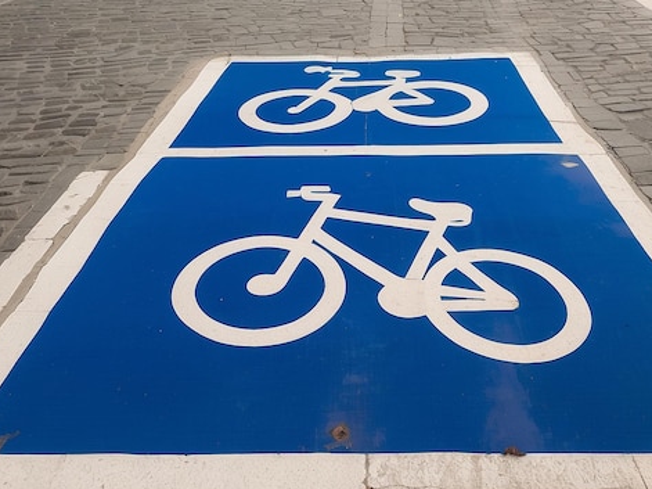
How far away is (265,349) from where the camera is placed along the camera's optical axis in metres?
3.33

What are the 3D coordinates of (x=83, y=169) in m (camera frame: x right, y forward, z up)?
(-1.96, 5.36, 0.61)

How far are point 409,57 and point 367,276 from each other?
14.9 ft

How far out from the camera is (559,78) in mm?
6715

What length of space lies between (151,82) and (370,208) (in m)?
3.83

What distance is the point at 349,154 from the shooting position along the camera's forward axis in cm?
532

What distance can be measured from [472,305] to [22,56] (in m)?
7.17

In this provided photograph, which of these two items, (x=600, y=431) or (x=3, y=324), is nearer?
(x=600, y=431)

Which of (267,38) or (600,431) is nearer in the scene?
(600,431)

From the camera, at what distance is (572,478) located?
2.54m

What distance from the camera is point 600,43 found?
302 inches

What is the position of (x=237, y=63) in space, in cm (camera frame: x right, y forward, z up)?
(-104, 771, 214)

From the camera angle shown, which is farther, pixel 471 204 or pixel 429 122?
pixel 429 122

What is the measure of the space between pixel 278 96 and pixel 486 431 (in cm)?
464

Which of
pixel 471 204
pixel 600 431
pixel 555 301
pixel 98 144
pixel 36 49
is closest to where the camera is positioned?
pixel 600 431

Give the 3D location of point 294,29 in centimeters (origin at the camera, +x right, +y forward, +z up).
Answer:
(-43, 900, 297)

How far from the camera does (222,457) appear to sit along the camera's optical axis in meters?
2.78

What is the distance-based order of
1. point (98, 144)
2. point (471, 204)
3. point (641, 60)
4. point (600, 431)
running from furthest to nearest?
1. point (641, 60)
2. point (98, 144)
3. point (471, 204)
4. point (600, 431)

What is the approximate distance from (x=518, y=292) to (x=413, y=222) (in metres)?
0.96

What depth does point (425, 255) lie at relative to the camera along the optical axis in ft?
12.9

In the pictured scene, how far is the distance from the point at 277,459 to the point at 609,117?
4.59 metres

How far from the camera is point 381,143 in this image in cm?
551

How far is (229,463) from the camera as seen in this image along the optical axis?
275 centimetres
